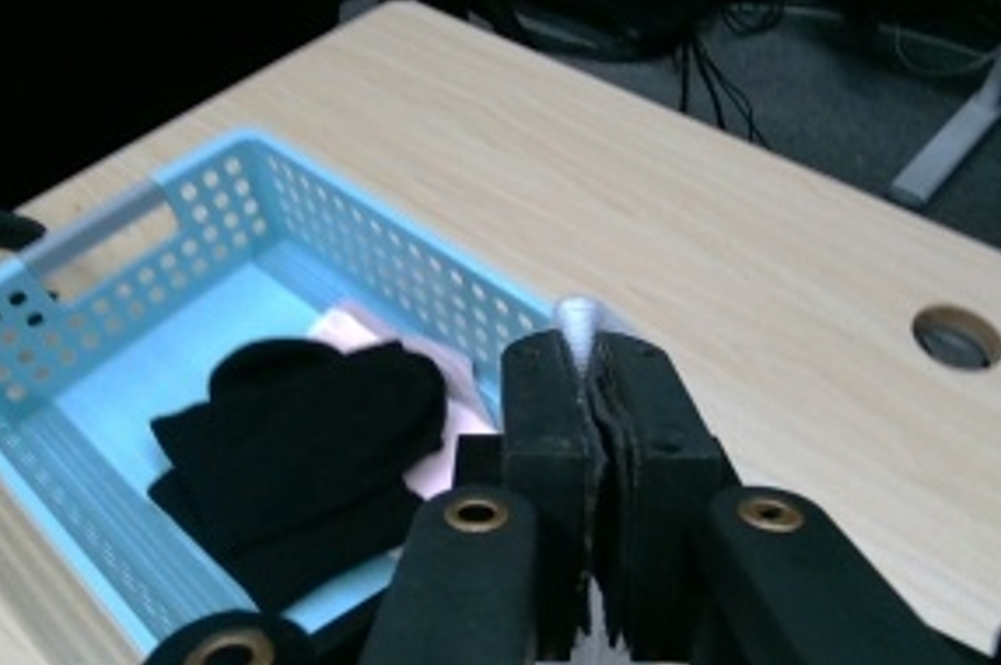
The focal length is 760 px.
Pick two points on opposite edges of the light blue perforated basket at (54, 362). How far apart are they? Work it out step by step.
Actual size: about 21.0 cm
Opposite edges: (25, 506), (400, 214)
Apparent size = sqrt((400 - 25)^2 + (506 - 214)^2) = 475 px
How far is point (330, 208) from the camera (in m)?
0.431
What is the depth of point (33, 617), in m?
0.353
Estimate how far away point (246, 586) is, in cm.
34.7
